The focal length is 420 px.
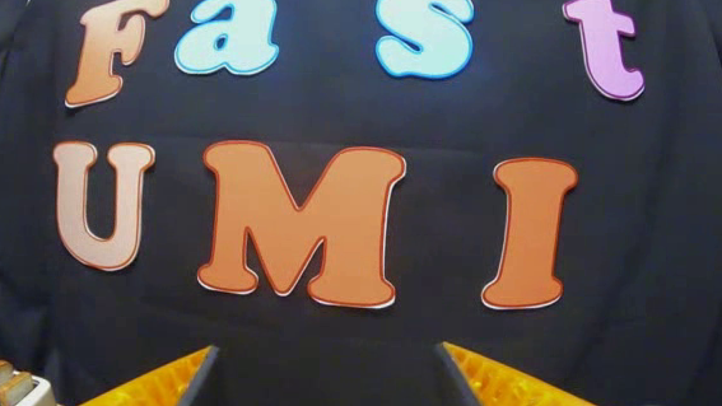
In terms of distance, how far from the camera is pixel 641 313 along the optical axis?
2.154 ft

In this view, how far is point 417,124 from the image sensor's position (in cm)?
69.3

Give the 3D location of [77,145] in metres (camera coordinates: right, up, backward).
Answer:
(-0.629, 0.139, -0.766)

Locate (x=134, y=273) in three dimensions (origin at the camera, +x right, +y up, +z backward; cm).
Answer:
(-45.7, -17.0, -75.1)

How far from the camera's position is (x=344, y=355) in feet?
2.289

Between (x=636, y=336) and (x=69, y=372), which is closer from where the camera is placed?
(x=636, y=336)

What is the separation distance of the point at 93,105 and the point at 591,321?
1.146 metres

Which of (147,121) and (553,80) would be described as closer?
(553,80)

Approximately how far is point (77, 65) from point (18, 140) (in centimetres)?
28.3

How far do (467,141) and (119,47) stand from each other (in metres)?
0.784

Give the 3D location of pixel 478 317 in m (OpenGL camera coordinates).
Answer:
(0.205, -0.229, -0.682)

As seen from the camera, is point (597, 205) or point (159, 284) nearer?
point (597, 205)

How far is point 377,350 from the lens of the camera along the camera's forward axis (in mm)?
693

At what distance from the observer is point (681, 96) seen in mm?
652

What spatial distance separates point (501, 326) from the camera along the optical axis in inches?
26.75

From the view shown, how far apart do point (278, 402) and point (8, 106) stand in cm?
108.8

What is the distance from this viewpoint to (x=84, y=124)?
0.769m

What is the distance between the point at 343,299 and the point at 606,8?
0.858 m

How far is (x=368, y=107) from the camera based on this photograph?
0.701 m

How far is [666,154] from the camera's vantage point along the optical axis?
2.153 feet

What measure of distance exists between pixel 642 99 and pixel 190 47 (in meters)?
0.918
